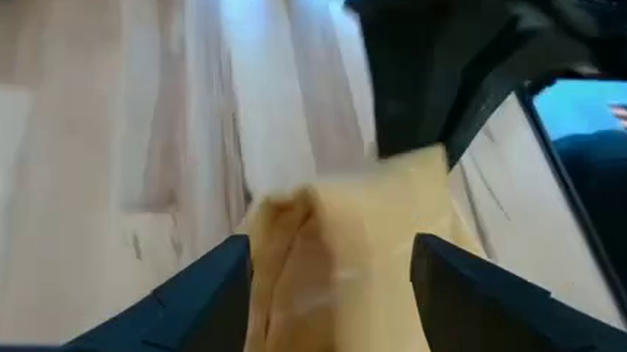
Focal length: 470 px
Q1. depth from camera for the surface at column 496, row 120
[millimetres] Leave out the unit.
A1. 431

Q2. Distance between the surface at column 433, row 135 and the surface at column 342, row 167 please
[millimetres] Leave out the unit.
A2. 158

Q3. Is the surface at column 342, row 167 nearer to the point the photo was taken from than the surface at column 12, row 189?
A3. No.

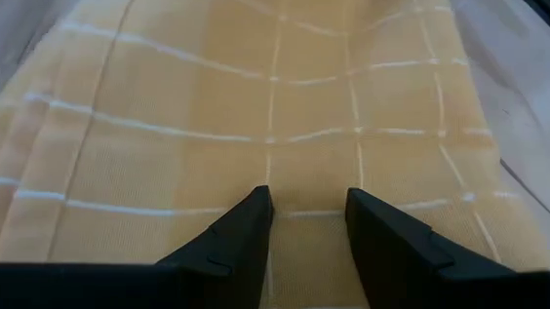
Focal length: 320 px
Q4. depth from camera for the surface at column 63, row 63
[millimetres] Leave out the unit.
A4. 125

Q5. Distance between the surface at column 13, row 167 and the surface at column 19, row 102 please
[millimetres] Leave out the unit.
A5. 29

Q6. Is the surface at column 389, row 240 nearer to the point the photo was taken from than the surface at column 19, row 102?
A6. Yes.

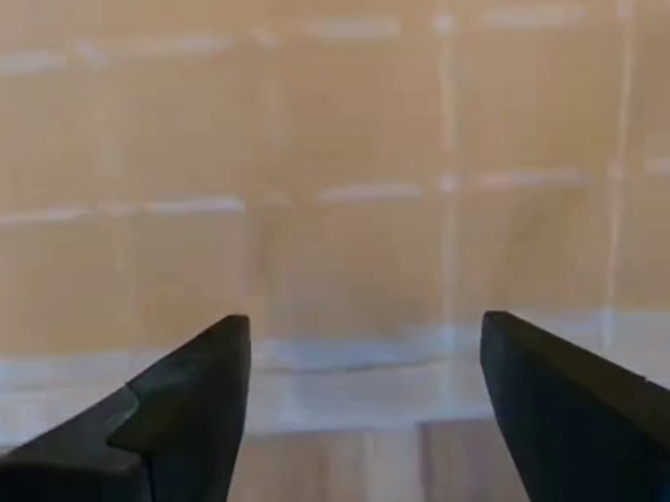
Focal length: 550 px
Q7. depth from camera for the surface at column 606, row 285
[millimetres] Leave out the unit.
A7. 122

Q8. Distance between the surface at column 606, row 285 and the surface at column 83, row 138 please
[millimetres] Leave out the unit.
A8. 116

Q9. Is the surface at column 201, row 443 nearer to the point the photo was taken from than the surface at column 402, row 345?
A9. Yes.

